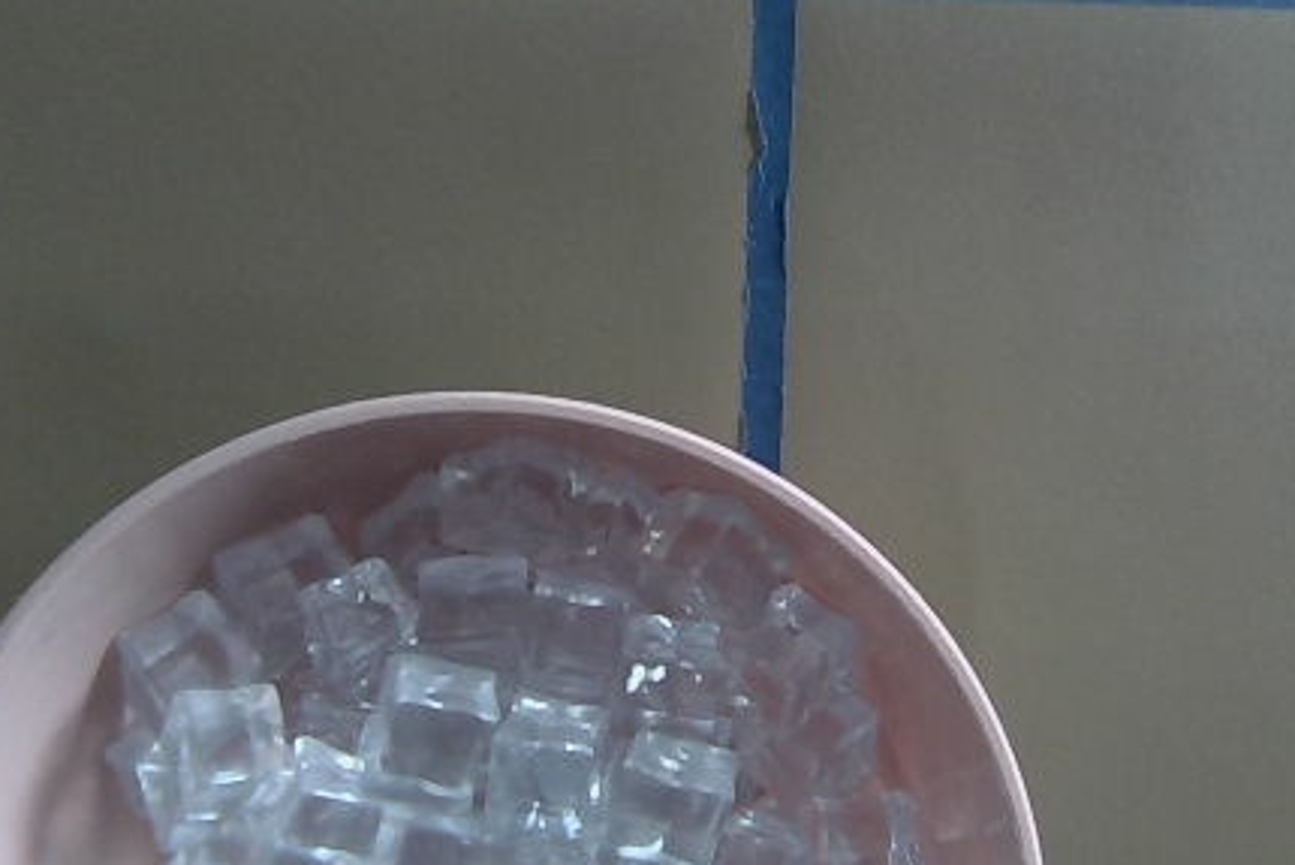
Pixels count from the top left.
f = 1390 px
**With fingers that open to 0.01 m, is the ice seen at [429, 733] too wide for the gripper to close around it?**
yes

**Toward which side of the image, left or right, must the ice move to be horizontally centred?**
right

